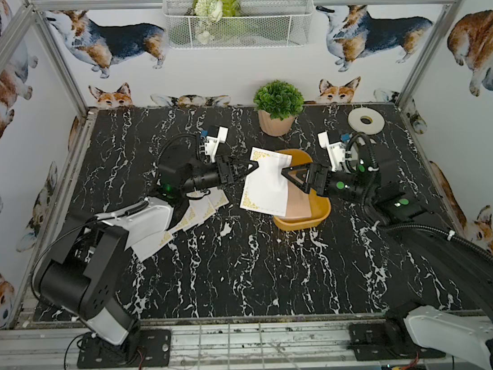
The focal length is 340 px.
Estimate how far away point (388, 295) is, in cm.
82.8
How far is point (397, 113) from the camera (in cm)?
123.6
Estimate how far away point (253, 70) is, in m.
1.155
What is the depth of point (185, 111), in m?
1.233
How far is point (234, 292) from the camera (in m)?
0.831
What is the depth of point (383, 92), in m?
1.257
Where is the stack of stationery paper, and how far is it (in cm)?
(298, 204), 97.8 cm
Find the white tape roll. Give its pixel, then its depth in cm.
(354, 117), 120.9 cm
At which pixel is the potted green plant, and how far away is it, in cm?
(277, 103), 101.3 cm
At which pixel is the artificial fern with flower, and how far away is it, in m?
(209, 6), 0.837 m
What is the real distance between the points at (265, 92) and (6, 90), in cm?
69.9
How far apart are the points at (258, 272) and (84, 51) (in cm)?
85.5
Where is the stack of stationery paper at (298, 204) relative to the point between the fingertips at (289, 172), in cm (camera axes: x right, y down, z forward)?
6.2, 11.3, 20.2
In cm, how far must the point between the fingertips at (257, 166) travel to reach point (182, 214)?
20.5
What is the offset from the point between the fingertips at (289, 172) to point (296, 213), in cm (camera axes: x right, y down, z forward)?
5.2, 13.4, 17.8
